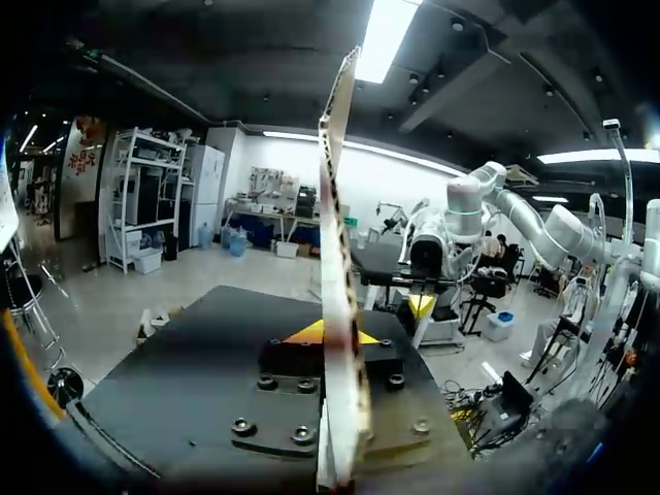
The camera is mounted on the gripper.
At what distance from the camera does pixel (452, 109) appear, in meters? No need to be exact. 3.0
Pixel (462, 119) — depth, in meters? No need to be exact. 3.2
what is distance of pixel (179, 185) to the camera
Answer in meters. No need to be exact. 2.8
What's the z-distance of pixel (502, 301) from the camera, in meters? No need to be exact. 3.3
